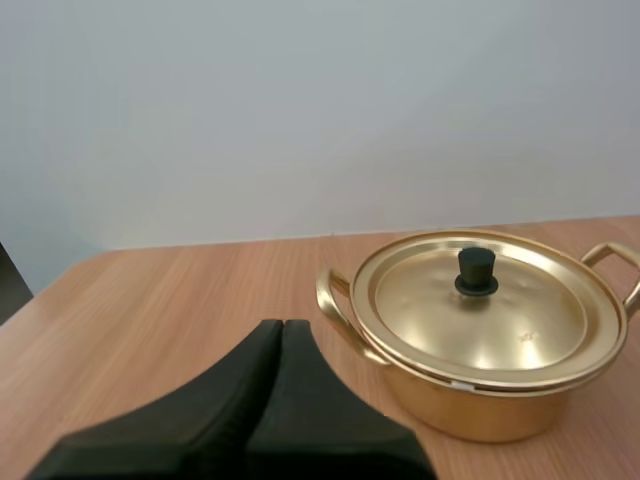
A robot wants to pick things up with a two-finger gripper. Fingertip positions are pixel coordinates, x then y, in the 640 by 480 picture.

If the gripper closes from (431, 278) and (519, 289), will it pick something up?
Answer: Yes

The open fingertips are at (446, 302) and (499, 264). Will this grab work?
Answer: Yes

